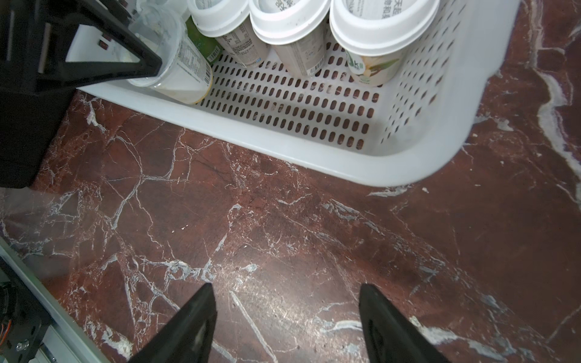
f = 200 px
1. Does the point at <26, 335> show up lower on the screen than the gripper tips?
Yes.
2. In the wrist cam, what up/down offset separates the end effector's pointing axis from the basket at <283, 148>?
Up: 2.0in.
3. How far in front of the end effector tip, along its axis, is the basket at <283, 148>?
1.8in.
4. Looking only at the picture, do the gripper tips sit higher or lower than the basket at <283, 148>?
Lower.
